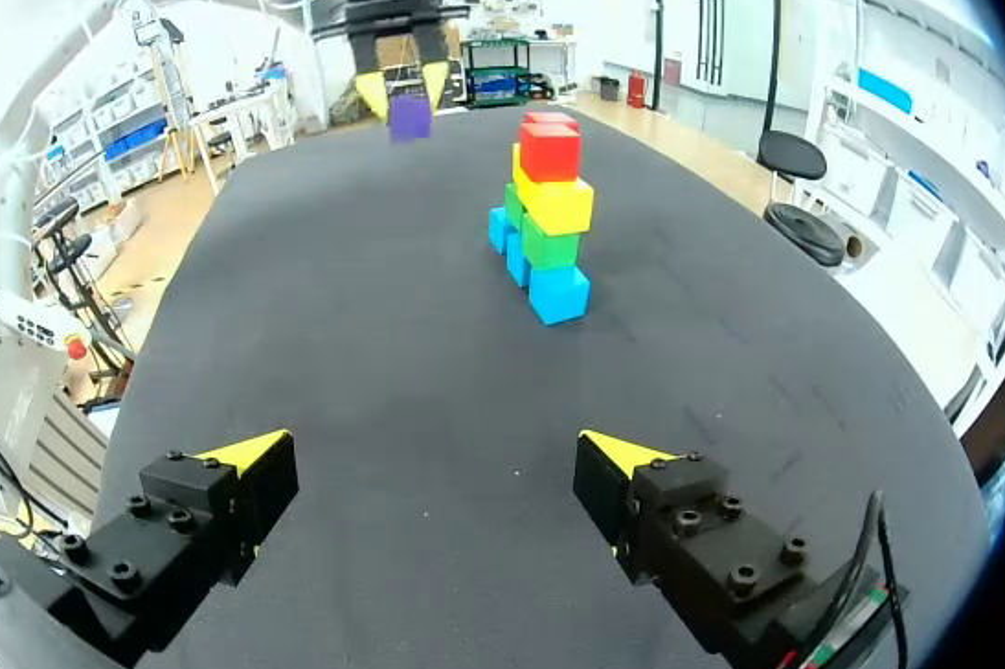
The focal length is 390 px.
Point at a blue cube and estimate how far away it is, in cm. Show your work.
Pixel: (561, 287)
Edge pixels: (557, 269), (562, 320)
Size in the image = √((562 - 557)² + (320 - 269)²) = 51 px
Real size ≈ 3.4 cm
Depth = focal length · real size / size in the image = 390 · 3.4 / 51 = 26.0 cm
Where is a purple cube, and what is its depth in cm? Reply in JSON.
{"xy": [410, 116], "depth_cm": 25.3}
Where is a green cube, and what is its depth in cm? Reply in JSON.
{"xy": [550, 250], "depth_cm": 24.0}
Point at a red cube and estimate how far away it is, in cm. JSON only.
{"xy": [550, 147], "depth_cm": 21.1}
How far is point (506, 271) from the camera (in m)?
0.305
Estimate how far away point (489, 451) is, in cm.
19.0
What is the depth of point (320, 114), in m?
3.474
